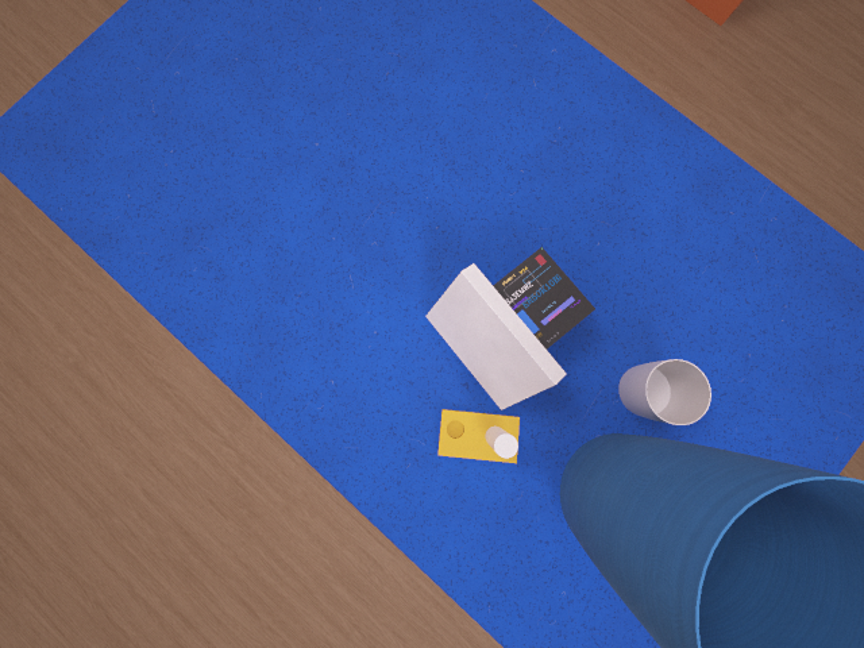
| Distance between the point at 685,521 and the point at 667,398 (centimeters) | 24.3 |
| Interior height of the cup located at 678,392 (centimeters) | 6.0 |
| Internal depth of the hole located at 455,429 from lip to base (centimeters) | 0.7 |
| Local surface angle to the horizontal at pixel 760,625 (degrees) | 89 |
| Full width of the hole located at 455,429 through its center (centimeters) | 1.8 |
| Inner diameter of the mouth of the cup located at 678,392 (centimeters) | 5.7 |
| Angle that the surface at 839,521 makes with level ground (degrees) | 90 |
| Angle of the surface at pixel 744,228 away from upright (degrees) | 90 |
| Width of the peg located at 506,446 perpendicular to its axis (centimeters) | 2.1 |
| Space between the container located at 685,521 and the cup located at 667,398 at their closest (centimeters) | 1.4 |
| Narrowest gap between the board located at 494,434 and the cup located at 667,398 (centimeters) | 10.8 |
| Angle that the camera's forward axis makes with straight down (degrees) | 8 |
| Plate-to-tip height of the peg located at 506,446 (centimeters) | 6.4 |
